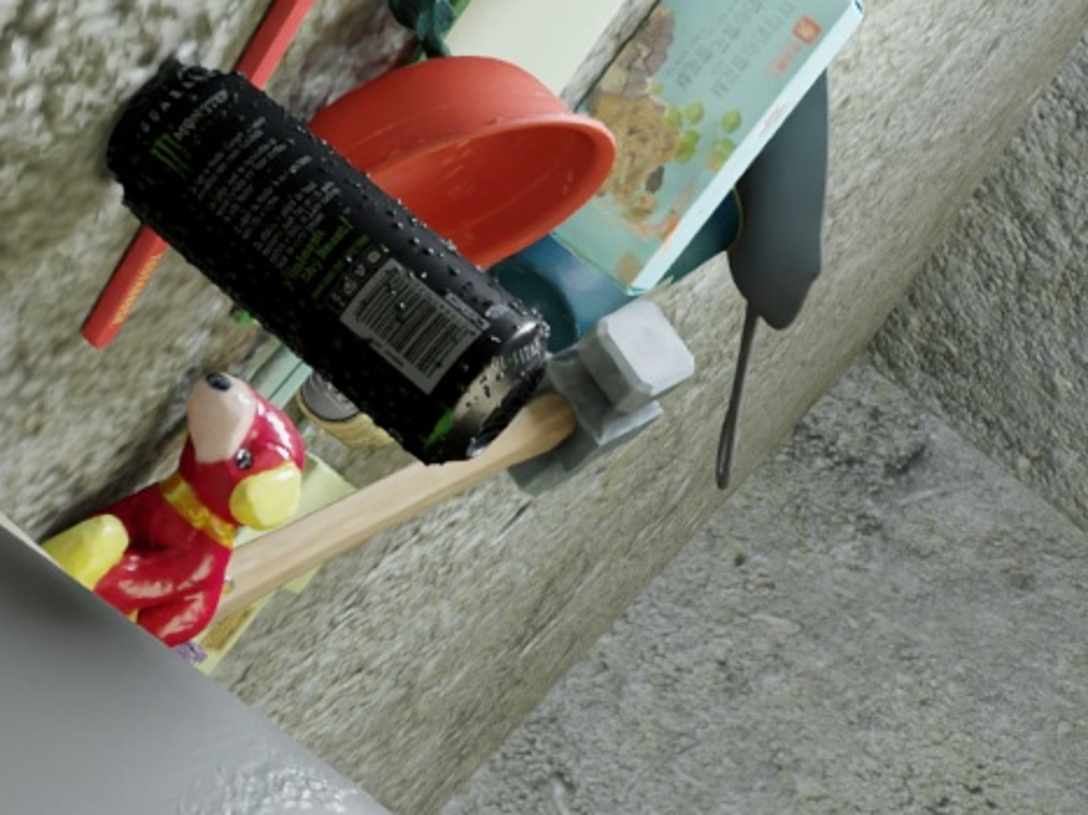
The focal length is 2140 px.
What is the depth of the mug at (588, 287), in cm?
111.1
